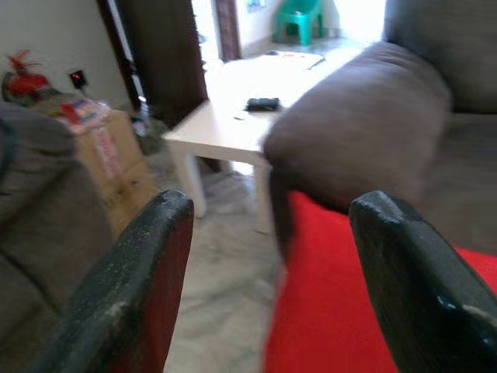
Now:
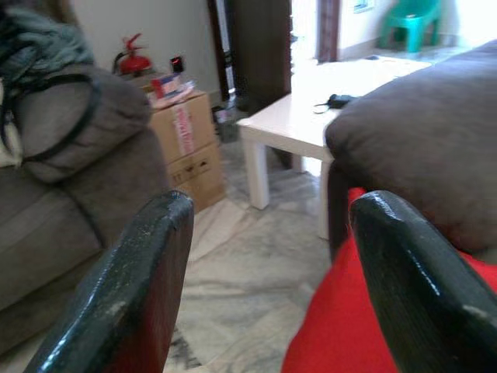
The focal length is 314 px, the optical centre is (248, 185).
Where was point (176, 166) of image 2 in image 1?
[107, 191]
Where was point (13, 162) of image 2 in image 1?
out of view
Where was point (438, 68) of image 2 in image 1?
[340, 77]
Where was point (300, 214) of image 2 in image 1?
[238, 214]
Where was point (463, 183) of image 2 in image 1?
[381, 176]
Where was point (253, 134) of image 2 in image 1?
[183, 147]
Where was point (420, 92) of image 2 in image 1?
[335, 103]
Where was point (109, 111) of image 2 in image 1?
[32, 152]
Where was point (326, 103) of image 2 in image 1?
[247, 109]
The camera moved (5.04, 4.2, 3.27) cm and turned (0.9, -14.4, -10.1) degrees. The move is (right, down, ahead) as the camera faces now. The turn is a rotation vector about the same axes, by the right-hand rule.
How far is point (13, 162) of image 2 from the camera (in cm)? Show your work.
In image 1: out of view, so can't triangulate
Estimated depth ≈ 67.8 cm
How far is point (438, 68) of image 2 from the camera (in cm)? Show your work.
In image 1: (340, 77)
Lens distortion: small
With the camera's turn undone = (340, 77) rotated by (-0.9, 14.4, 10.1) degrees = (454, 97)
Parallax in y = 97 − 68 = 29 px
Pixels from centre = 97 − 185 = -88 px
Depth = (focal length × move down − pixels from centre × move ahead) / parallax = (314 × 4.2 − (-88) × 3.27) / 29 = (1318.8 − (-287.76)) / 29 = 1606.56 / 29 = 55.4 cm
